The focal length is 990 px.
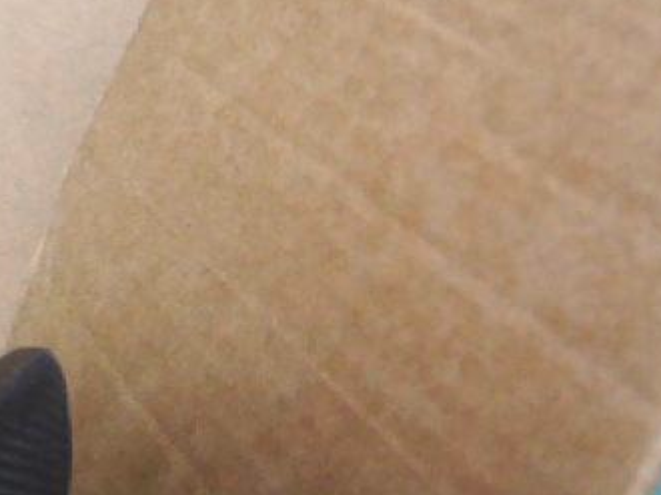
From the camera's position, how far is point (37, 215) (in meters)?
0.20

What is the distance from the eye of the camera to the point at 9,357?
0.392 ft

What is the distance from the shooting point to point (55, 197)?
0.20 metres

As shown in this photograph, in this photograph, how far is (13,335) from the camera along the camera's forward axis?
0.667ft

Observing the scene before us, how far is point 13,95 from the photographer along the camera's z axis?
0.660 feet
